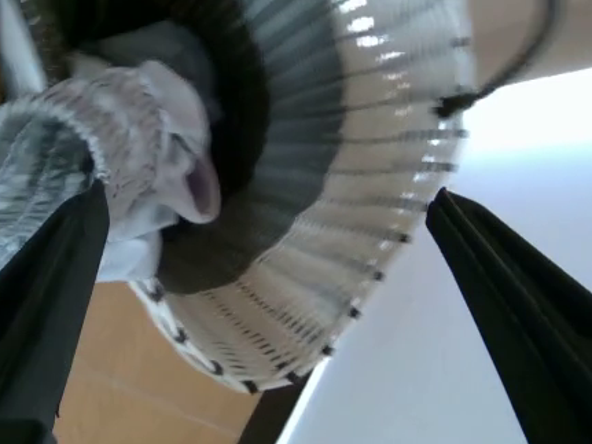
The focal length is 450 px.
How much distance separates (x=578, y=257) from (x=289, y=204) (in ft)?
1.269

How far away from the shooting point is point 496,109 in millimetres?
807

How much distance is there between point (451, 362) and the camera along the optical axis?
65.9 cm

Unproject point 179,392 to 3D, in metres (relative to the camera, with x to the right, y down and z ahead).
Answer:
(-0.201, 0.292, 0.743)

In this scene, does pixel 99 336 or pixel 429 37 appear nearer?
pixel 429 37

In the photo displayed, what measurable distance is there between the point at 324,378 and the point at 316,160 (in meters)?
0.451

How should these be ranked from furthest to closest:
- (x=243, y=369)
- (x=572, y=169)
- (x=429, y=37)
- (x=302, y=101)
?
(x=572, y=169) → (x=302, y=101) → (x=429, y=37) → (x=243, y=369)

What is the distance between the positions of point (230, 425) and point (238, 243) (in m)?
0.496

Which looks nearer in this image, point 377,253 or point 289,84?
point 377,253

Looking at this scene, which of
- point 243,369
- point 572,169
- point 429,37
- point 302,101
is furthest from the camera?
point 572,169

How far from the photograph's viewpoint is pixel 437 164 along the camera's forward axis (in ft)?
1.229

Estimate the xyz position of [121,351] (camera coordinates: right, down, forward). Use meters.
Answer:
(-0.274, 0.203, 0.670)

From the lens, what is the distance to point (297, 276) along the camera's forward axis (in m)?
0.393

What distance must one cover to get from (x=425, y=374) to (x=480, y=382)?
0.078 m

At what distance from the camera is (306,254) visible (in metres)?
0.407

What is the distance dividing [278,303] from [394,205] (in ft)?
0.413

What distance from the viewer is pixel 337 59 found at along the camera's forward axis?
0.478 meters

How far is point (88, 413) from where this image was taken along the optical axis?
0.661 metres

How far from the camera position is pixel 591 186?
0.637m

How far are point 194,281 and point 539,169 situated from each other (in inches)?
21.38

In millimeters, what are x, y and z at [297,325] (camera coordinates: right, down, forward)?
(0, 80, 351)

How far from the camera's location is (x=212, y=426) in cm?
80.0
